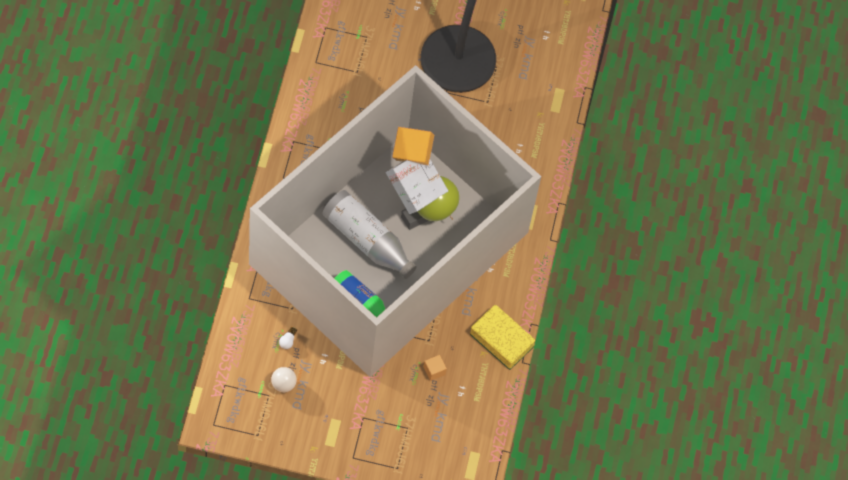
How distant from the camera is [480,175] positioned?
470.6 cm

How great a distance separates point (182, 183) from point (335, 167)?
84.0cm

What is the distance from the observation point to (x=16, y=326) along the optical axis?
525.2cm

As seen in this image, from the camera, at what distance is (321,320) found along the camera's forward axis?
4.593 m

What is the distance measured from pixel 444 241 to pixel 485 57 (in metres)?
0.377

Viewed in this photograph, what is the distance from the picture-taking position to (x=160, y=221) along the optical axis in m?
5.373

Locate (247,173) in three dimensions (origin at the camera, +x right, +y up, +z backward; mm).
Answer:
(-360, 136, -5433)

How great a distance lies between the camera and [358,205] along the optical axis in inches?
184.29

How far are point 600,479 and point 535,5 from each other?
3.099 ft

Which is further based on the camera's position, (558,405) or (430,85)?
(558,405)

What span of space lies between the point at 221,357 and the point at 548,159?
0.704 m

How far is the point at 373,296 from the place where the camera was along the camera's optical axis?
15.098 feet

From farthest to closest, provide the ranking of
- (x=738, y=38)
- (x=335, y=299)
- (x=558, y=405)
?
(x=738, y=38), (x=558, y=405), (x=335, y=299)

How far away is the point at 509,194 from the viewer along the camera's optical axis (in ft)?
15.316

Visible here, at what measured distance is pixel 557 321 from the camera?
17.503 feet

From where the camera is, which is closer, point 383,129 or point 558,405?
point 383,129

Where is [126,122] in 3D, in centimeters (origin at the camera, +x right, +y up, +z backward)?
(-61.0, 24.1, -546.5)
